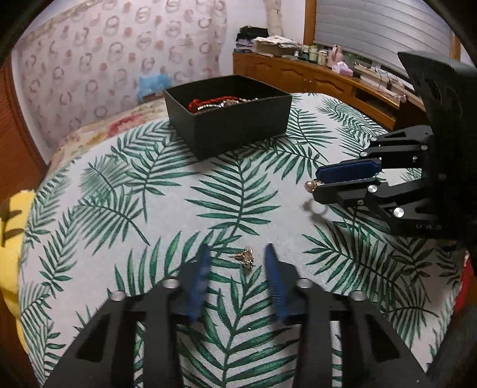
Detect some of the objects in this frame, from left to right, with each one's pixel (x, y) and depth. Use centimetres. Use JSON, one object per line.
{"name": "blue plastic bag", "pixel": [156, 84], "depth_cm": 144.8}
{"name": "black box", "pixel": [208, 133], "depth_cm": 17.0}
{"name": "small gold jewelry", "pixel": [246, 257], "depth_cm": 12.8}
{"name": "wooden cabinet", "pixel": [289, 76], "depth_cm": 127.2}
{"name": "pink tissue box", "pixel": [344, 70], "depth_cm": 92.5}

